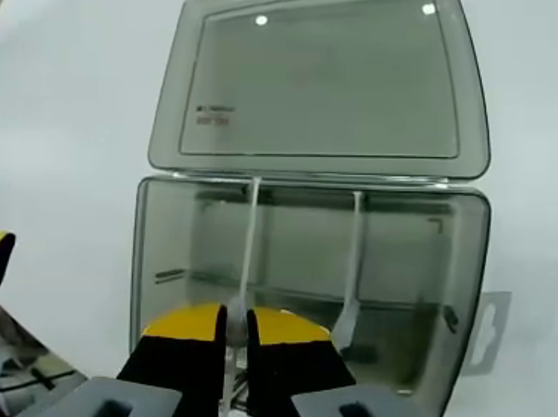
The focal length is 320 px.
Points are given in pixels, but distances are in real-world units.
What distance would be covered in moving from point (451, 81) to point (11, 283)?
0.473m

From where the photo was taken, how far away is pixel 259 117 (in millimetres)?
151

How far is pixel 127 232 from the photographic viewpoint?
8.40 inches

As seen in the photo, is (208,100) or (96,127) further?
(96,127)

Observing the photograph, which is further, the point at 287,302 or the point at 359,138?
the point at 287,302

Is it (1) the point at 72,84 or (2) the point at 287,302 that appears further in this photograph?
(1) the point at 72,84

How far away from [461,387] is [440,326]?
1.86 inches

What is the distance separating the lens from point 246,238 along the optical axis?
181 mm

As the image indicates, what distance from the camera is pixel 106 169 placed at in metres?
0.223

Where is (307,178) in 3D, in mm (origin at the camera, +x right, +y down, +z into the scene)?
(13, -13, 139)

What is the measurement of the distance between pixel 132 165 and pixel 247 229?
0.343 feet

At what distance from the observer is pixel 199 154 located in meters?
0.158

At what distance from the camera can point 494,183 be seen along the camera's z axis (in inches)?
5.46

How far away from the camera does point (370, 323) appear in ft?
0.517

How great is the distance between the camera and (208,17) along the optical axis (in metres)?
0.165

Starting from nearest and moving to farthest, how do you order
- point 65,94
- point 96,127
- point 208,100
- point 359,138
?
point 359,138 < point 208,100 < point 96,127 < point 65,94

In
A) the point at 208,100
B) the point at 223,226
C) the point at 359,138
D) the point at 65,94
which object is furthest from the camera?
the point at 65,94

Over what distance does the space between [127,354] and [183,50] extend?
0.757ft

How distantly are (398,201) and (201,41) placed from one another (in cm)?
14.5

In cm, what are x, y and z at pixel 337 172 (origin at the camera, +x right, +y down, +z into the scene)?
(2.6, -1.5, 13.6)

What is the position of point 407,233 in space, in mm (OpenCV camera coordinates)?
(66, 14, 153)

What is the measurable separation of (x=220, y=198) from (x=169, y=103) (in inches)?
2.50

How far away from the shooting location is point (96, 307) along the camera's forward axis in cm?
22.6
